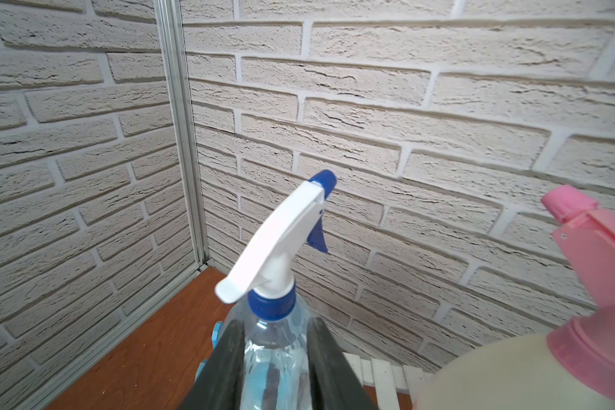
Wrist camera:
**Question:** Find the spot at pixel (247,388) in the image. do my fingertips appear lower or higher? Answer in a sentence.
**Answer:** The fingertips are higher in the image.

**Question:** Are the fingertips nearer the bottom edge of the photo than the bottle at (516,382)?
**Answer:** No.

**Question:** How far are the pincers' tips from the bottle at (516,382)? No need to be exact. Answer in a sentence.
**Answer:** It measures 15 centimeters.

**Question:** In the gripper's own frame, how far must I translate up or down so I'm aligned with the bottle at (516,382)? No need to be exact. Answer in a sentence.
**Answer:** Go 6 centimeters down.

